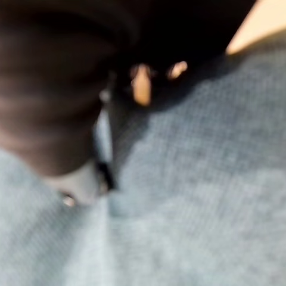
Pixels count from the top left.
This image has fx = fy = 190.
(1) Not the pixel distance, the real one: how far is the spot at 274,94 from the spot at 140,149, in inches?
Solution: approx 2.5 inches
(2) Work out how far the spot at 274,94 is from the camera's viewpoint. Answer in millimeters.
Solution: Its depth is about 80 millimeters.
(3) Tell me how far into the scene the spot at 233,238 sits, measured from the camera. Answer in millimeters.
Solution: That's 90 millimeters.
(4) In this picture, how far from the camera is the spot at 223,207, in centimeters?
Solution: 8.8 centimeters.
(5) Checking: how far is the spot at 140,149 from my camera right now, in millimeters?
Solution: Somewhere near 91 millimeters.
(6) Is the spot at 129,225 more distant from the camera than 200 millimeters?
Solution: No.
